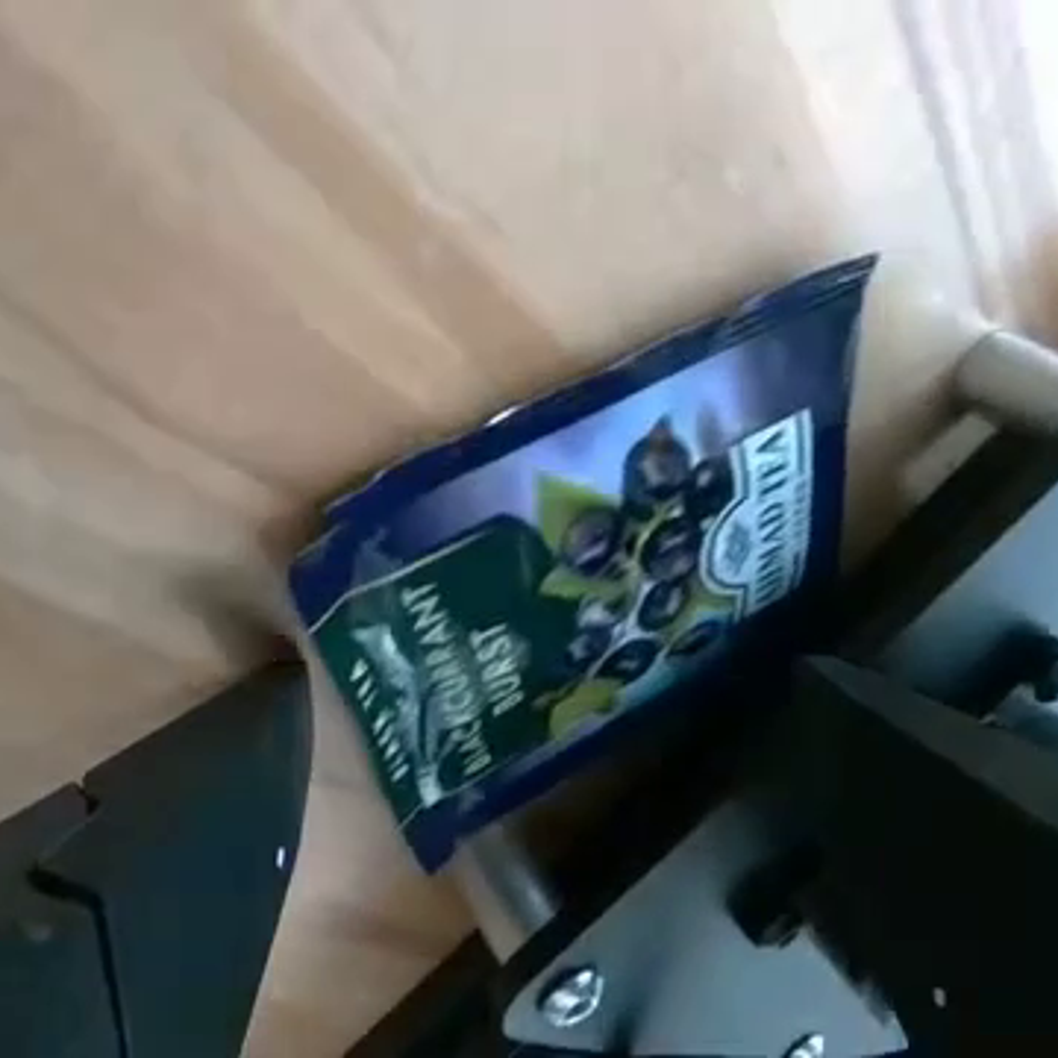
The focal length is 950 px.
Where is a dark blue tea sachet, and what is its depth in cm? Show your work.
Pixel: (595, 636)
Edges: (351, 710), (854, 368)
Apparent size = √((854 − 351)² + (710 − 368)²) = 608 px
Actual size ≈ 6.5 cm
Depth = focal length × actual size / apparent size = 950 × 6.5 / 608 = 10.2 cm
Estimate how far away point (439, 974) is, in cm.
14.3
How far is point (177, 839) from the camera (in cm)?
6.8
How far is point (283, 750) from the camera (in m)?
0.092
